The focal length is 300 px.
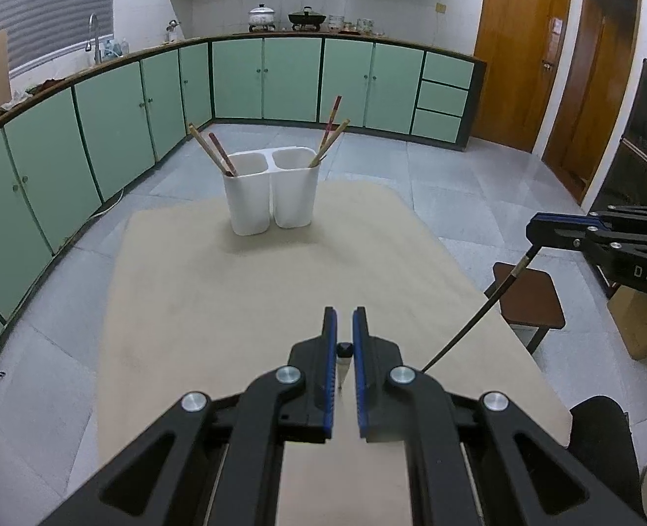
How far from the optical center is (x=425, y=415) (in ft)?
0.21

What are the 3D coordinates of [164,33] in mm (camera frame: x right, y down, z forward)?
(-1451, -1958, 1787)

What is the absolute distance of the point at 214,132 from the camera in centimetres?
217.8

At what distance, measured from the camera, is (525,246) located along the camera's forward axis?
1.32 meters

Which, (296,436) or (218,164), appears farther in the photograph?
(218,164)

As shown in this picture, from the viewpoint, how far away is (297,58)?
186.3 centimetres

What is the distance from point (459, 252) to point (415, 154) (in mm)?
1041

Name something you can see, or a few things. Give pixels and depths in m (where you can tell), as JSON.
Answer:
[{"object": "black chopstick", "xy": [343, 367]}, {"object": "beige tabletop", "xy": [254, 296], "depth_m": 0.411}]

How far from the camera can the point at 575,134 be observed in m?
1.99

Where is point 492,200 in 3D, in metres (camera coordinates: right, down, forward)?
(1.037, -0.374, 1.624)

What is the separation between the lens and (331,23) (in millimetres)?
1736

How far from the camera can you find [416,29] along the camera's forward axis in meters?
1.91

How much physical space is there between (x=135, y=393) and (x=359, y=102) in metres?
2.27

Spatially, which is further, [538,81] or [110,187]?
[538,81]

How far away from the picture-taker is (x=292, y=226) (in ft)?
1.69

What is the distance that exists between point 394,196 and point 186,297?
44.9 centimetres

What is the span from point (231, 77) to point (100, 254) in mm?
1729
